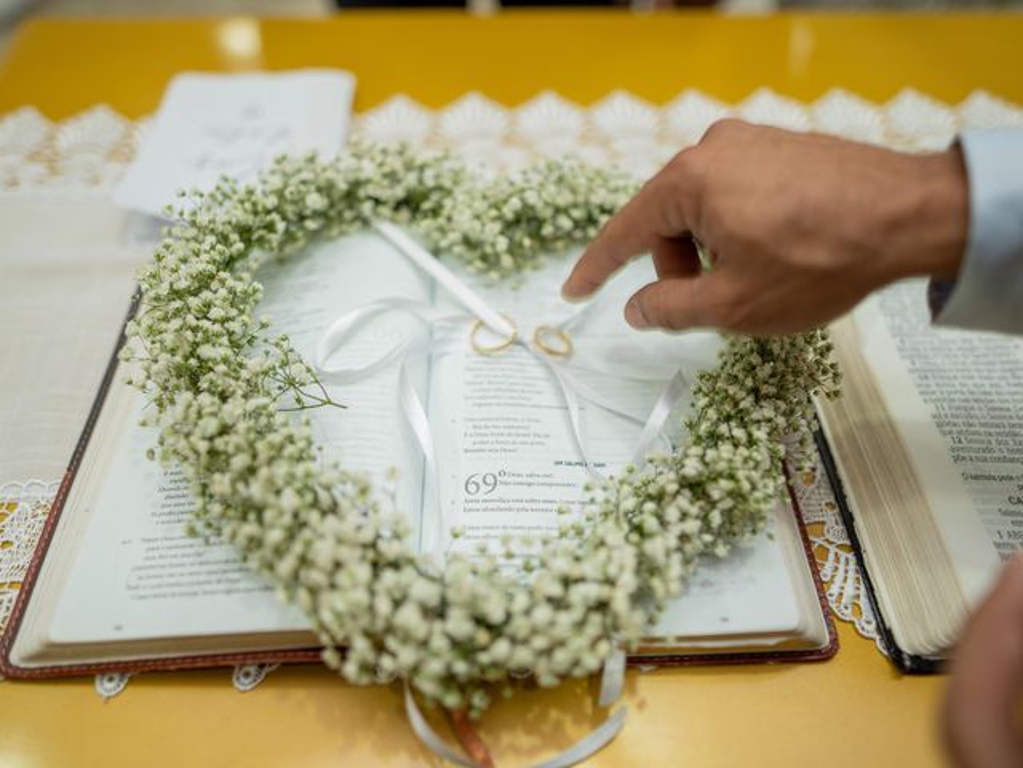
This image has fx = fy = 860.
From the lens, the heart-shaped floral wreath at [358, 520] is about 12.8 in away.
